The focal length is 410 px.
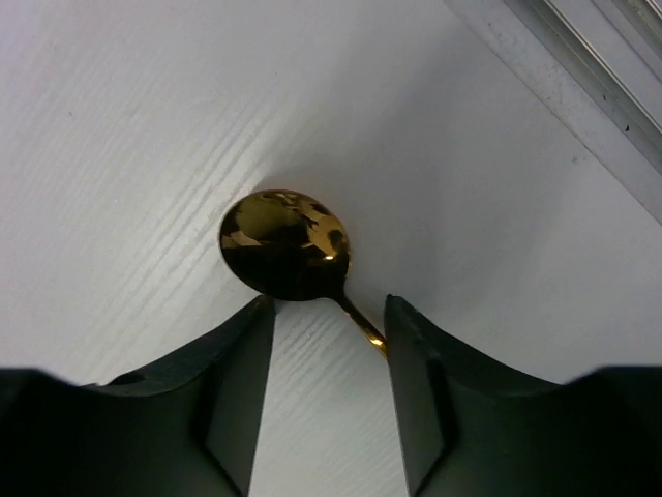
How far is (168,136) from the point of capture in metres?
0.134

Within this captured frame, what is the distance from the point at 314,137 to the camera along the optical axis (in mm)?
134

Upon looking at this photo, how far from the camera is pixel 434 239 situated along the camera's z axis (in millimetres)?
144

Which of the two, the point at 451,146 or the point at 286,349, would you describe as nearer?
the point at 451,146

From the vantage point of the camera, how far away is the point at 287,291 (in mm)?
141

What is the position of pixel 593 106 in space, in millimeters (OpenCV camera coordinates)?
(88, -47, 134)

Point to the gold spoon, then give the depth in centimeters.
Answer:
(288, 243), 13.4 centimeters

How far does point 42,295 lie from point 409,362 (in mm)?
139

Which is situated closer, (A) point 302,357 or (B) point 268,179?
(B) point 268,179

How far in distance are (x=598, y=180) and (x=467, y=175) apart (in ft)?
0.149

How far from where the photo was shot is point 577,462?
0.123 feet

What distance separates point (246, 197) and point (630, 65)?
0.440ft

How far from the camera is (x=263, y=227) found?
13.2 centimetres

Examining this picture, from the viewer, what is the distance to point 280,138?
0.134 metres

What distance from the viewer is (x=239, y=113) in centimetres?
13.2

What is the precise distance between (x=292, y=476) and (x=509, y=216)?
14.1cm

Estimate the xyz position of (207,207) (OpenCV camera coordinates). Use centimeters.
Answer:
(-4.2, -1.4, 14.1)
